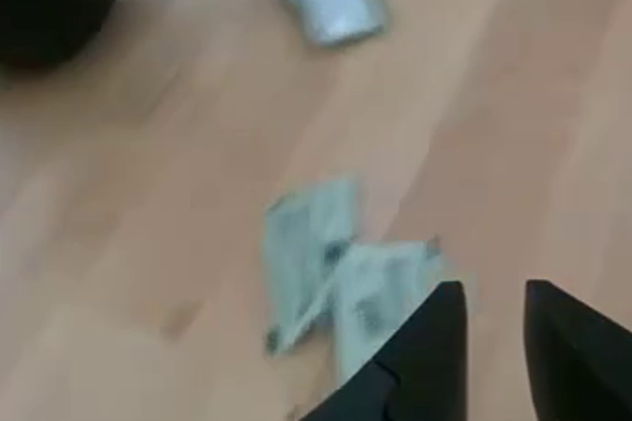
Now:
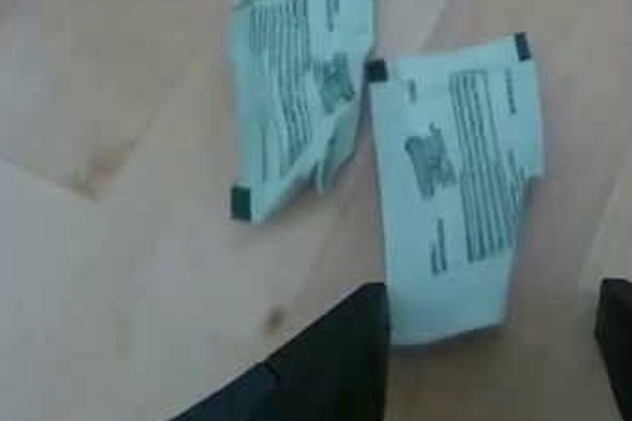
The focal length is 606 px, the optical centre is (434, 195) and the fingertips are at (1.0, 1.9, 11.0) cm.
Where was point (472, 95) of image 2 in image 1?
[399, 276]
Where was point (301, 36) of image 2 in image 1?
[306, 232]
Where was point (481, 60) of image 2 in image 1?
[405, 255]
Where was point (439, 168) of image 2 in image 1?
[375, 321]
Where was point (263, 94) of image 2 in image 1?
[286, 269]
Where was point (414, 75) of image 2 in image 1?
[363, 262]
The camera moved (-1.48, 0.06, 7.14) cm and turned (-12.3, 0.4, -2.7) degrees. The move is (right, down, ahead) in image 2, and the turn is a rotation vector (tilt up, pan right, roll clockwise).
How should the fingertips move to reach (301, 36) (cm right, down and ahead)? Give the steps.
Same point in image 1: (306, 232)
Lens distortion: small
Corrected for the turn = (306, 232) rotated by (12.3, -0.4, 2.7) degrees = (302, 95)
Shift in y = 95 - 36 = 59 px
Pixels from centre = 95 - 195 = -100 px
Depth = (focal length * move down - pixels from centre * move ahead) / shift = (606 * 0.06 - (-100) * 7.14) / 59 = (36.36 - (-714)) / 59 = 750.36 / 59 = 12.7 cm
Right of the camera = (x - centre x) * depth / focal length = (301 - 434) * 12.7 / 606 = -2.8 cm
Down from the camera = (y - centre y) * depth / focal length = (36 - 195) * 12.7 / 606 = -3.3 cm
Offset = (right, down, depth) - fingertips = (-2.8, -3.3, 12.7) - (1.0, 1.9, 11.0) = (-3.8, -5.2, 1.7) cm
Would the fingertips close on that exact spot? no
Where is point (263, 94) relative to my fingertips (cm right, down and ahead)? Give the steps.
Same point in image 1: (286, 269)
Lens distortion: small
Corrected for the turn = (286, 269) rotated by (12.3, -0.4, 2.7) degrees = (282, 131)
Shift in y = 131 - 94 = 37 px
Pixels from centre = 131 - 195 = -64 px
Depth = (focal length * move down - pixels from centre * move ahead) / shift = (606 * 0.06 - (-64) * 7.14) / 37 = (36.36 - (-456.96)) / 37 = 493.32 / 37 = 13.3 cm
Right of the camera = (x - centre x) * depth / focal length = (263 - 434) * 13.3 / 606 = -3.8 cm
Down from the camera = (y - centre y) * depth / focal length = (94 - 195) * 13.3 / 606 = -2.2 cm
Offset = (right, down, depth) - fingertips = (-3.8, -2.2, 13.3) - (1.0, 1.9, 11.0) = (-4.8, -4.1, 2.3) cm
Would the fingertips close on that exact spot? no
